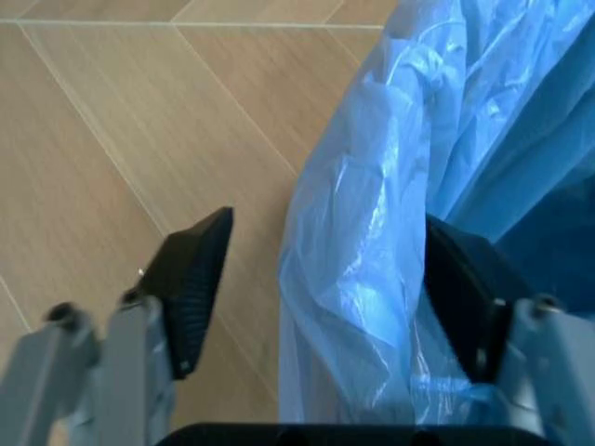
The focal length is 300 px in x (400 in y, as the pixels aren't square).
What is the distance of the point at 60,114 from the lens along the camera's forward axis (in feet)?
1.151

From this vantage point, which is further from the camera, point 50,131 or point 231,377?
point 50,131

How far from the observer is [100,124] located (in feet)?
1.148

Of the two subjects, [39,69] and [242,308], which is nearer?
[242,308]

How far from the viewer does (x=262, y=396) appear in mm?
288

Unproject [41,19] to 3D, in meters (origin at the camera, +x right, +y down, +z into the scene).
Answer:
(-0.322, -0.195, 0.379)

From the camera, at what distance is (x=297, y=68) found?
37.6 cm

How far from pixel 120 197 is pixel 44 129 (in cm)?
11.6

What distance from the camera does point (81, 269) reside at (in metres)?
0.309

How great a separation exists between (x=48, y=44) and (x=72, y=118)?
0.091 meters

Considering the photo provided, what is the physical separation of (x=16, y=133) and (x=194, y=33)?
0.222m

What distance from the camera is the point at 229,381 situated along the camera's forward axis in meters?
0.291

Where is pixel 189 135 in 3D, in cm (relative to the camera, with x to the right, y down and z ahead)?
(-12.3, -7.8, 35.1)

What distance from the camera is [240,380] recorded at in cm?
29.2

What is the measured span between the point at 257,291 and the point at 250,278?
0.041 ft

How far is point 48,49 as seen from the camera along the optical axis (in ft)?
1.216

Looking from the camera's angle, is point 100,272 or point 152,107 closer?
point 100,272

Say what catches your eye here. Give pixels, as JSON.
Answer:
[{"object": "folded blue bag", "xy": [372, 233]}]
